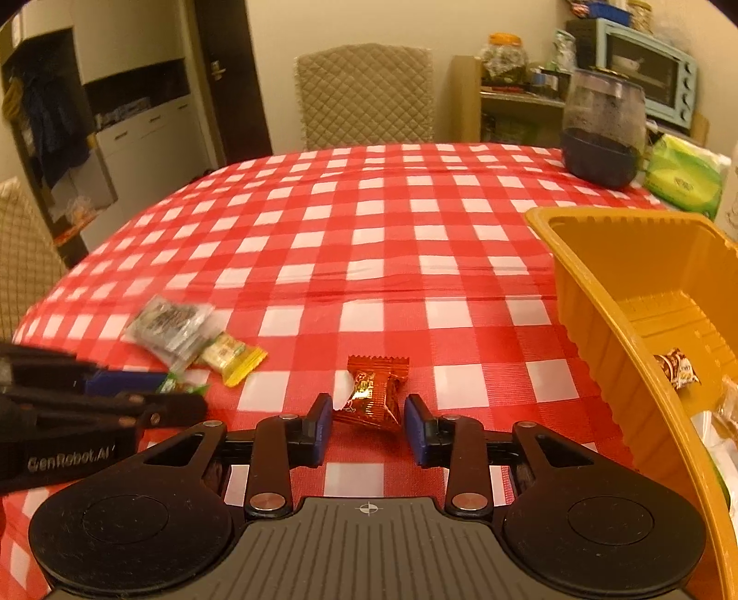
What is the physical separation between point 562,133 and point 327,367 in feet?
1.493

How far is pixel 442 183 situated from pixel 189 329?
0.312 metres

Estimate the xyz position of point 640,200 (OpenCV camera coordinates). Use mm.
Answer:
(370, -162, 339)

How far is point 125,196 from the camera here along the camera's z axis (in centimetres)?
174.0

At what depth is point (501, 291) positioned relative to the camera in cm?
22.9

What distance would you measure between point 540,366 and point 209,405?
195mm

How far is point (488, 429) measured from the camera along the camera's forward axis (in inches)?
6.25

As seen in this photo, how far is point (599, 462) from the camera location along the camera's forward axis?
6.1 cm

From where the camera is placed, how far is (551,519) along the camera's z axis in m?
0.048

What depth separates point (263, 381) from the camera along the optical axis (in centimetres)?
19.3

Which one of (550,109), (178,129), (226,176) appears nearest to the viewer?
(226,176)

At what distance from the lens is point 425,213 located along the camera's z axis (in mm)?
321

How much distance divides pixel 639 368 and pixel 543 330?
10.2cm

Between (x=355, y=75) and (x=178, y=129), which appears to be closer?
(x=355, y=75)

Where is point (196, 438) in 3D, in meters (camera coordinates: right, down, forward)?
(-0.045, 0.031, 0.079)

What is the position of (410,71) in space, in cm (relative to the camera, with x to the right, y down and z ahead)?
(13.1, -75.9, 85.4)

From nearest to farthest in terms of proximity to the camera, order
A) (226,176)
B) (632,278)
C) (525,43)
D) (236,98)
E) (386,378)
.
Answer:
(386,378)
(632,278)
(226,176)
(525,43)
(236,98)

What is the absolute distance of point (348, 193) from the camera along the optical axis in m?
0.369

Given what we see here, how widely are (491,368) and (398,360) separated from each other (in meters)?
0.054

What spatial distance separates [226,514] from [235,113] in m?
3.258

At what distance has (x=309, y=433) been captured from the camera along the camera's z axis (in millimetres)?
94

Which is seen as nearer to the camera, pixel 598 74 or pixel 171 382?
pixel 171 382

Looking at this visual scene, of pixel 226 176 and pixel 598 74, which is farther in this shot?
pixel 226 176
